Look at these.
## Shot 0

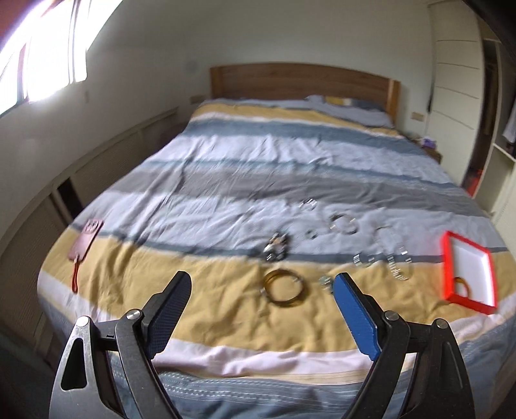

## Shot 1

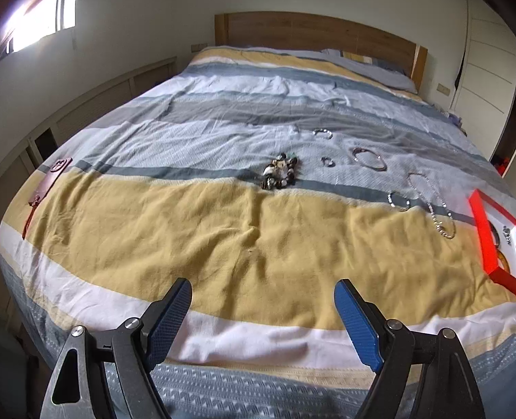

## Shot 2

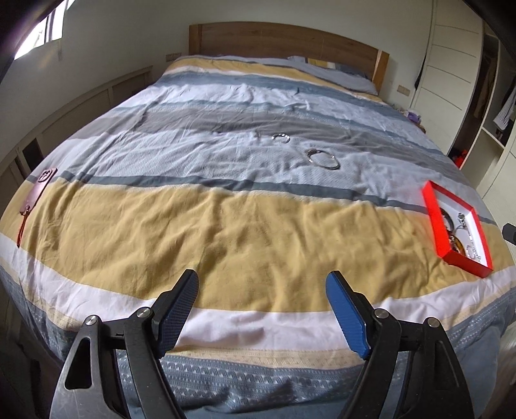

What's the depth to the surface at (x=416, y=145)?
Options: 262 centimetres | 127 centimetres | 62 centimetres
62 centimetres
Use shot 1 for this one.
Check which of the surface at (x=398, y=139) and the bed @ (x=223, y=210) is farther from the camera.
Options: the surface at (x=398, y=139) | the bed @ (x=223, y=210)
the surface at (x=398, y=139)
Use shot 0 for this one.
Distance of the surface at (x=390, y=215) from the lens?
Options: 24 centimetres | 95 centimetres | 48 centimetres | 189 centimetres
48 centimetres
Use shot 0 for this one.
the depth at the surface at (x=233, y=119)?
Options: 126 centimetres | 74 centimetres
126 centimetres
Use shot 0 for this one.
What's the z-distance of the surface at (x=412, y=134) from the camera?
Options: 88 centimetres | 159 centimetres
159 centimetres
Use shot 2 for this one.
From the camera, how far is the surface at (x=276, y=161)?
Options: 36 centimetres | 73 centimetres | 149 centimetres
36 centimetres
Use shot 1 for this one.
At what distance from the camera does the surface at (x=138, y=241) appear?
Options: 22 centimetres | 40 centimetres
22 centimetres
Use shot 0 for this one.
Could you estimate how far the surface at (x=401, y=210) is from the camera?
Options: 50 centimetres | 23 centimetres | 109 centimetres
50 centimetres
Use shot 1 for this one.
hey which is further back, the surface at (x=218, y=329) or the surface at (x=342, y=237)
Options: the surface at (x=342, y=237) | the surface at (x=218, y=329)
the surface at (x=342, y=237)
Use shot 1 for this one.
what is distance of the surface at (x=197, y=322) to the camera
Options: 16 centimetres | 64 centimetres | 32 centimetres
16 centimetres
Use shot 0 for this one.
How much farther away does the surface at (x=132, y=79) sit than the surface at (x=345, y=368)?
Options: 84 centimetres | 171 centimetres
84 centimetres
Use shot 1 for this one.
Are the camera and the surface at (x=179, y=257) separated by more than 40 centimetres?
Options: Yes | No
No
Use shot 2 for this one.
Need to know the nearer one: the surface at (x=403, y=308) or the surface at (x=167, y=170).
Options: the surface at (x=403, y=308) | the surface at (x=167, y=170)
the surface at (x=403, y=308)
